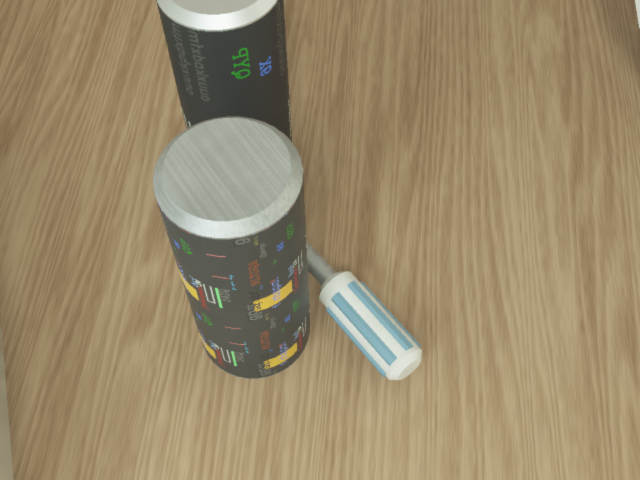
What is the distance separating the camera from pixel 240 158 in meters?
0.286

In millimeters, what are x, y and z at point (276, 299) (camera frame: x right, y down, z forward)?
(-17, 24, 321)

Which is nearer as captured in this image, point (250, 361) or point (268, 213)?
point (268, 213)

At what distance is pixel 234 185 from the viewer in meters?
0.280

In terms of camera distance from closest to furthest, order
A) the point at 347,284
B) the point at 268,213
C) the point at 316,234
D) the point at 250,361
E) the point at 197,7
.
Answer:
the point at 268,213 < the point at 197,7 < the point at 250,361 < the point at 347,284 < the point at 316,234

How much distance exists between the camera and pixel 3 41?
503 mm

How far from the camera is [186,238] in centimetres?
28.1

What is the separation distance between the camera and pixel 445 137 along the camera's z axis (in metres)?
0.460

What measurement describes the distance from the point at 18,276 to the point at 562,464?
0.280 meters

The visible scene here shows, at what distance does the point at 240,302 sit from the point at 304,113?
18.6 cm

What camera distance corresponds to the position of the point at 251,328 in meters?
0.334

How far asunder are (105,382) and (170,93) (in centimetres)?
18.1

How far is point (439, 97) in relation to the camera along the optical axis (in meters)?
0.475

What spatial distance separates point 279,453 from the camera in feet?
1.201

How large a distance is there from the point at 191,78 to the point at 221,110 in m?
0.021

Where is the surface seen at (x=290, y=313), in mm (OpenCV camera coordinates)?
(-12, 31, 341)

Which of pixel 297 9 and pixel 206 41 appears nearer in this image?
pixel 206 41
